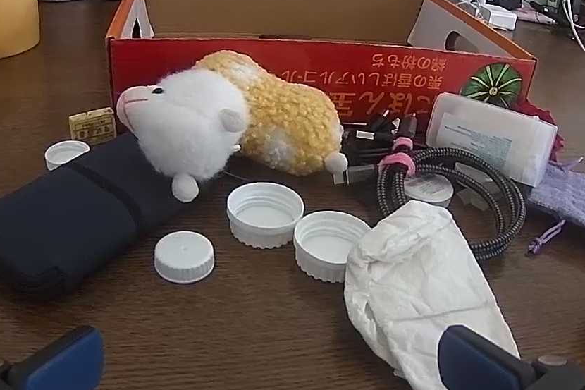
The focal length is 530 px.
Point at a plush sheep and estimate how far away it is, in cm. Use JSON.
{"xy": [292, 132], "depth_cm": 30.2}
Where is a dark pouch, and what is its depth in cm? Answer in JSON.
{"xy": [53, 230], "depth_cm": 23.5}
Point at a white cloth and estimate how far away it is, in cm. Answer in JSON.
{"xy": [414, 276], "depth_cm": 23.8}
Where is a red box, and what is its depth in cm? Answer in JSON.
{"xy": [382, 49], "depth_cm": 35.5}
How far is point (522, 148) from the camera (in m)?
0.316
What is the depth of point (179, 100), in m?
0.253
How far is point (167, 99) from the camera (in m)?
0.253
